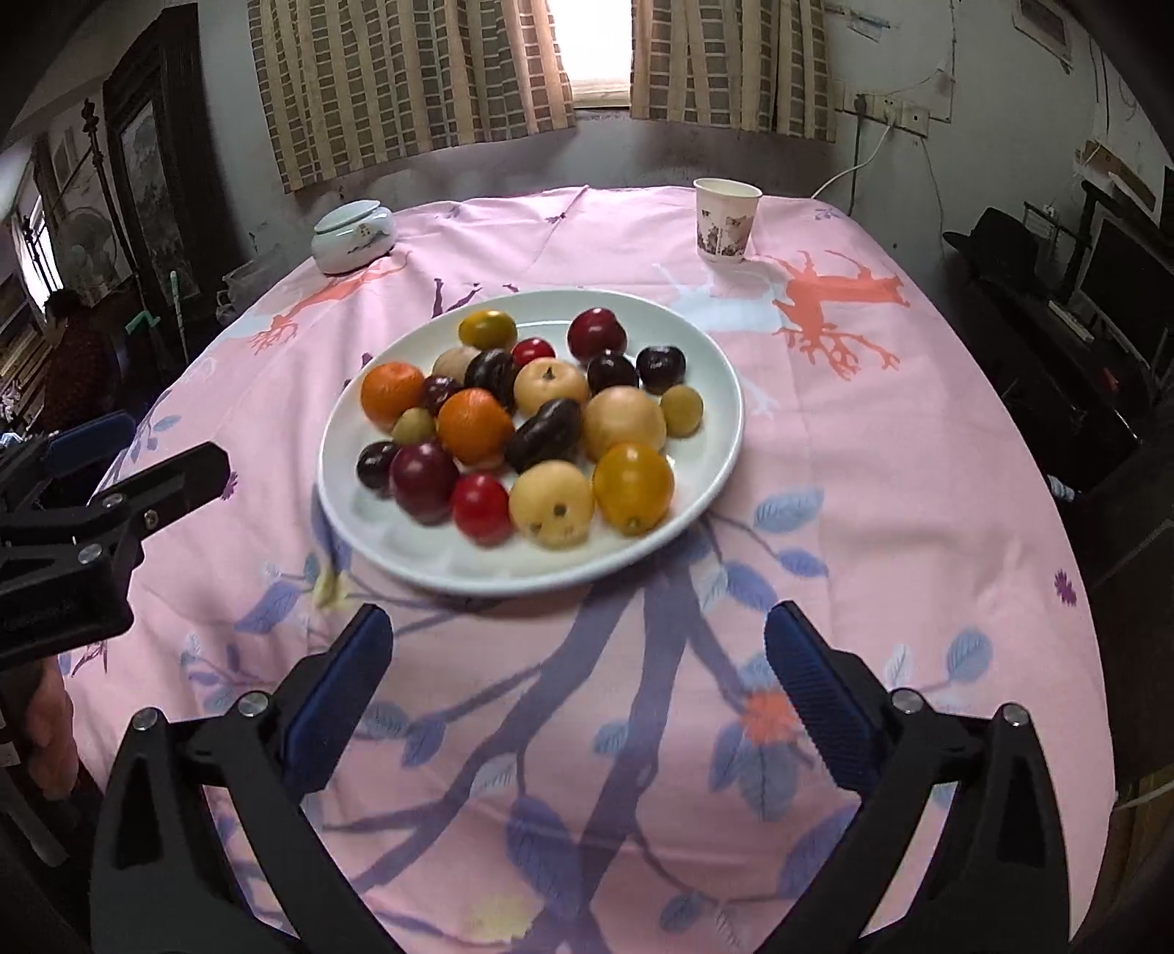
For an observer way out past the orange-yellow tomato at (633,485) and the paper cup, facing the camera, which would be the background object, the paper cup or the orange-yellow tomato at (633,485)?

the orange-yellow tomato

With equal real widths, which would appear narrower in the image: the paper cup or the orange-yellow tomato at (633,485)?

the paper cup

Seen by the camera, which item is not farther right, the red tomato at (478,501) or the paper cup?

the red tomato

